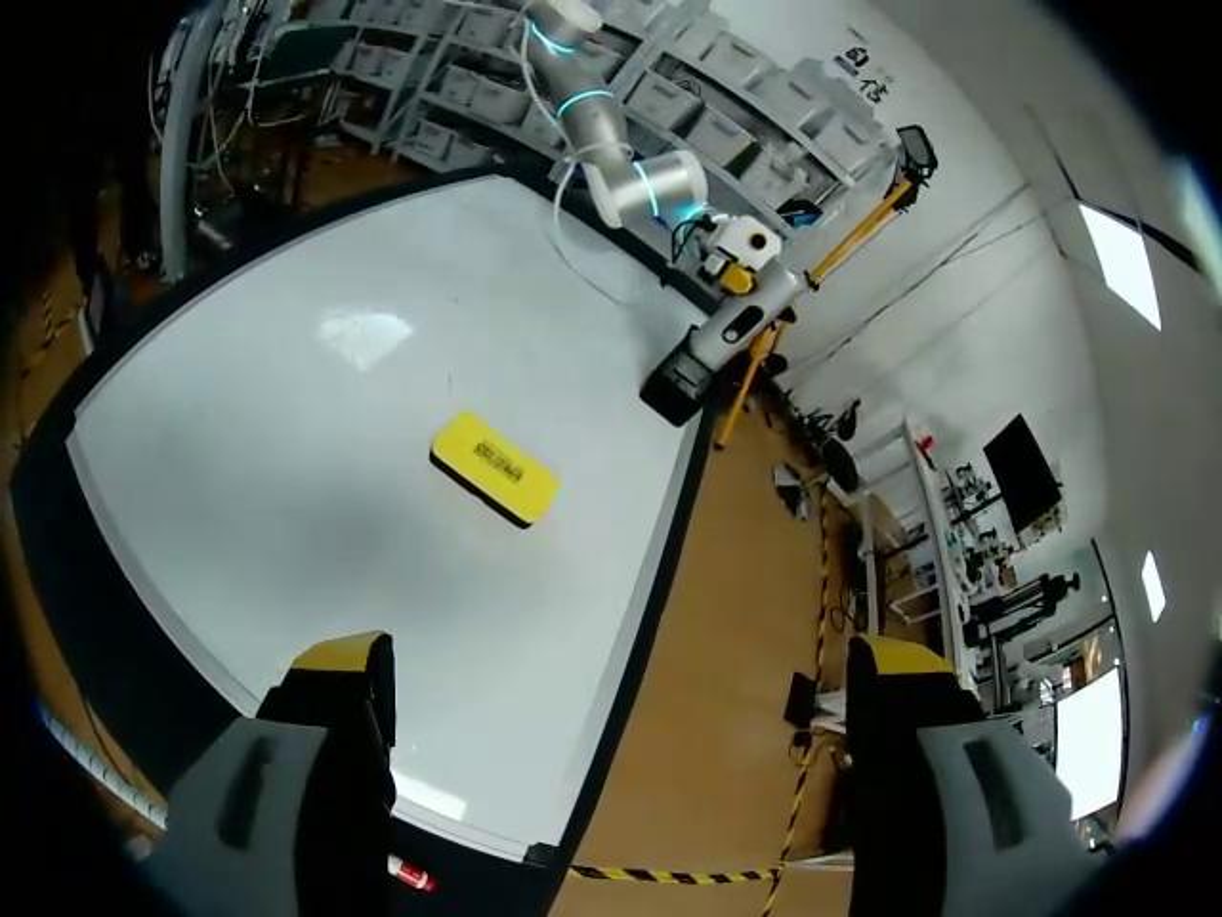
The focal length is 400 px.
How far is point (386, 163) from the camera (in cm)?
171.3
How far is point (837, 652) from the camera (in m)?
1.763
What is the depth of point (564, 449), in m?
0.405
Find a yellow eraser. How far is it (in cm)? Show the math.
Location: (472, 453)
Edges: (442, 431), (547, 508)
Apparent size = sqrt((547 - 442)^2 + (508 - 431)^2) = 130 px
True size: about 10.8 cm
Distance from the camera = focal length * true size / apparent size = 400 * 10.8 / 130 = 33.2 cm
